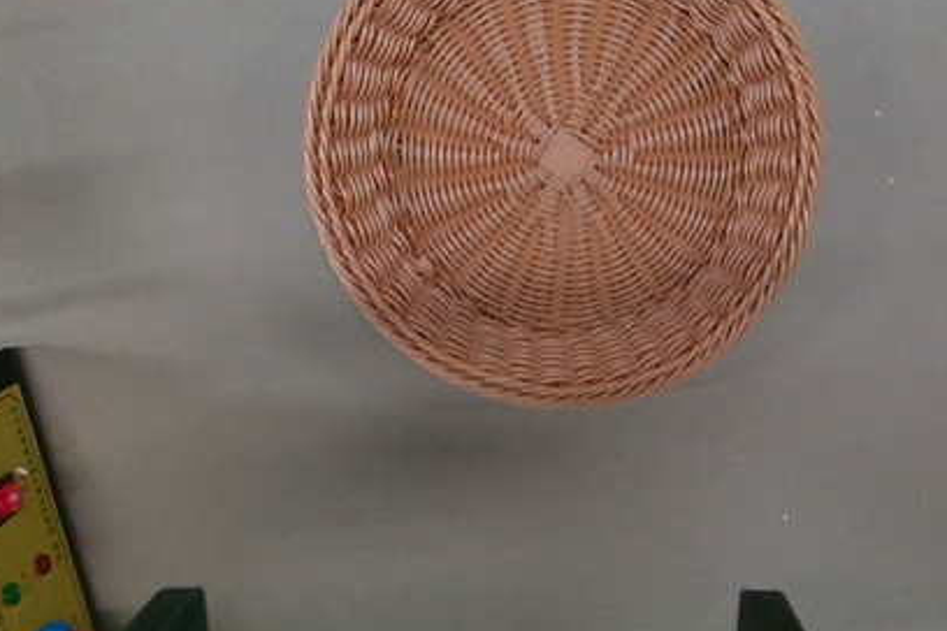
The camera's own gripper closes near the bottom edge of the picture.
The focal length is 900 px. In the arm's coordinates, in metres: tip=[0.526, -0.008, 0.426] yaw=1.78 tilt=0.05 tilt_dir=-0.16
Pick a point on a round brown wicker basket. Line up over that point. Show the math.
Round brown wicker basket: at (565, 147)
Spot straight below the gripper: (536, 257)
Offset right in the picture ≈ 0.019 m
Offset up in the picture ≈ 0.069 m
Picture right, in the arm's axes = (cos(yaw), sin(yaw)) = (cos(1.78), sin(1.78)) = (-0.208, 0.978)
Picture up, in the arm's axes = (-sin(yaw), cos(yaw)) = (-0.978, -0.208)
Move = offset right · picture right + offset up · picture up = 0.019 · (-0.208, 0.978) + 0.069 · (-0.978, -0.208) = (-0.071, 0.004) m
Goal = tip + move = (0.526, -0.008) + (-0.071, 0.004) = (0.455, -0.004) m
Distance to move = √((-0.071)² + 0.004²) = 0.071 m
Lined up before the move (within 0.02 m)? 0.071 ≥ 0.02, so no
